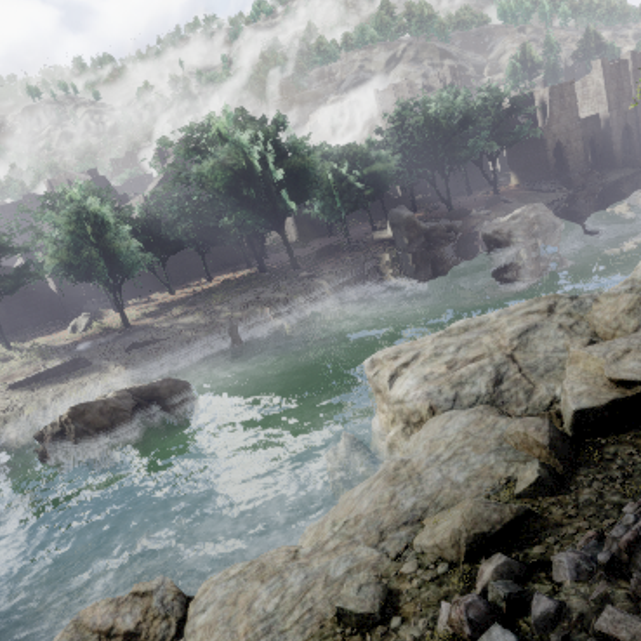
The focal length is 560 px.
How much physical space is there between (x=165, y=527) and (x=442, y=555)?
32.4 ft

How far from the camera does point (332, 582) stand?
345 inches

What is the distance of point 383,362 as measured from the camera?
52.6 feet

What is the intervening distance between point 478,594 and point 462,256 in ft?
127

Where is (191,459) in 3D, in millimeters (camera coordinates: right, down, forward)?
(-4530, 4910, 19927)

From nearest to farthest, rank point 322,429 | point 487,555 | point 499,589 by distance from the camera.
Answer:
point 499,589 < point 487,555 < point 322,429

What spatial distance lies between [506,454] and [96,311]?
40.1 m

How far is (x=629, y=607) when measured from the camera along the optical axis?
6096 mm

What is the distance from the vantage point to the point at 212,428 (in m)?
22.5

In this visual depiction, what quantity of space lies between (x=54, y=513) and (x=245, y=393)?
9109 mm

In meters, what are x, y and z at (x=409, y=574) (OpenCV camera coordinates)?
(1.33, 3.77, 8.28)

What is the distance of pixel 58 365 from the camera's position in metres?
29.5

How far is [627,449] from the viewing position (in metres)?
9.89

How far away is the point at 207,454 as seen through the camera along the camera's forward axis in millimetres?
20096

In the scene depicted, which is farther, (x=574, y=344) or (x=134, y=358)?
(x=134, y=358)

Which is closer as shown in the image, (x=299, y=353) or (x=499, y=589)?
(x=499, y=589)

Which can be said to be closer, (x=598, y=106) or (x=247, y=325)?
(x=247, y=325)

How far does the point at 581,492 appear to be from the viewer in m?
9.01

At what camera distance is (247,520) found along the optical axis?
15.9 m

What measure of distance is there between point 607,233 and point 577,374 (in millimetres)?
34343

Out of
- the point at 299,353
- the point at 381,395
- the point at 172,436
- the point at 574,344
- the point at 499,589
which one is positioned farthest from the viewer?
the point at 299,353

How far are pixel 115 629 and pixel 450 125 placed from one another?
5062 centimetres

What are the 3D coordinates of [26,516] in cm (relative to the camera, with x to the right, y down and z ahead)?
(-973, 651, 1889)
